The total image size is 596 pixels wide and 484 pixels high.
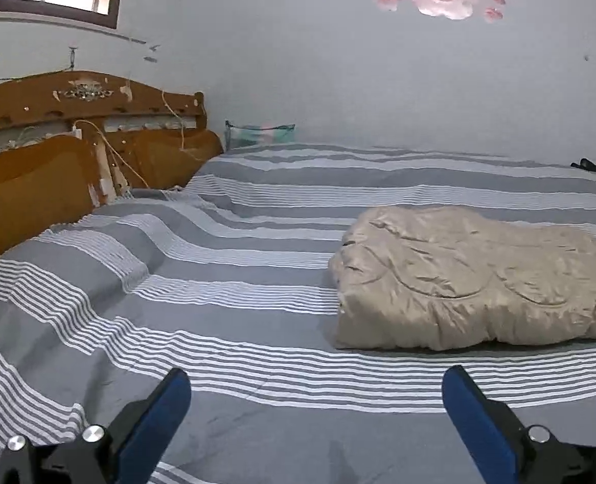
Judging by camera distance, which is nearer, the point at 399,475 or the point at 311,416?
the point at 399,475

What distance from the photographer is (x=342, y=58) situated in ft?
5.230

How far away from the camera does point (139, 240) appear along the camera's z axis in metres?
0.618

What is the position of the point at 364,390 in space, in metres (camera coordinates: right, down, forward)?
(0.059, 0.131, 0.255)

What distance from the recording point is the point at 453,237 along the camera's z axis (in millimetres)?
364

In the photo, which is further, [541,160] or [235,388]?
[541,160]

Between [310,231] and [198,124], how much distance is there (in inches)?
50.60

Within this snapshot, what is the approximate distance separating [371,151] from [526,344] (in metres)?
1.230

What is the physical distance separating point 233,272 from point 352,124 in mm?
1352

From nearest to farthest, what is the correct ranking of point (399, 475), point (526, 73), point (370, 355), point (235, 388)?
1. point (399, 475)
2. point (235, 388)
3. point (370, 355)
4. point (526, 73)

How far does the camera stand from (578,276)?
271mm

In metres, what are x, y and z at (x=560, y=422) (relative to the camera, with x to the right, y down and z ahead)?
(0.229, 0.149, 0.167)

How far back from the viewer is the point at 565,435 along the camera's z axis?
153mm

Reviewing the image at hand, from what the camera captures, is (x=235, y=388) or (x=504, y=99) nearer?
(x=235, y=388)

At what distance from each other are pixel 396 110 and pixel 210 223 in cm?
127.1

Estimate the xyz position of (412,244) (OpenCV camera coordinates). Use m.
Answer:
(0.137, 0.001, 0.363)

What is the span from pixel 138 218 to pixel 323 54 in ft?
4.824

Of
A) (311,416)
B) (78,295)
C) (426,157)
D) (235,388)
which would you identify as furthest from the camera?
(426,157)

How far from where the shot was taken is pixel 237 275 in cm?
56.2

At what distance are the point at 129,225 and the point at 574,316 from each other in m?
0.812

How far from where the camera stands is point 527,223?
847mm

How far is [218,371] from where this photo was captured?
0.287 metres

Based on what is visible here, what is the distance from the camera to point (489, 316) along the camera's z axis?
26.6 centimetres
